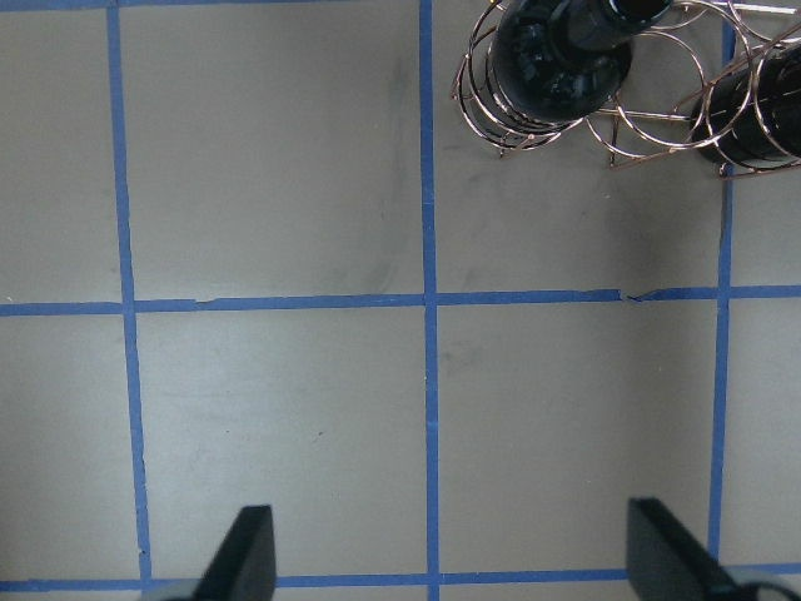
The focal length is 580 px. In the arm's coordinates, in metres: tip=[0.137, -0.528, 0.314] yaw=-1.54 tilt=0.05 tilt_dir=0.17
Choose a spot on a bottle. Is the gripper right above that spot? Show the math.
Bottle: at (560, 55)
Going straight down, the gripper lands at: (422, 356)
Offset right in the picture ≈ 0.062 m
Offset up in the picture ≈ 0.168 m
Picture right, in the arm's axes = (cos(yaw), sin(yaw)) = (cos(-1.54), sin(-1.54)) = (0.031, -1.000)
Picture up, in the arm's axes = (-sin(yaw), cos(yaw)) = (1.000, 0.031)
Move = offset right · picture right + offset up · picture up = 0.062 · (0.031, -1.000) + 0.168 · (1.000, 0.031) = (0.170, -0.057) m
Goal = tip + move = (0.137, -0.528) + (0.170, -0.057) = (0.307, -0.585) m
Distance to move = √(0.170² + (-0.057)²) = 0.179 m
Lined up (within 0.02 m)? 0.179 ≥ 0.02, so no
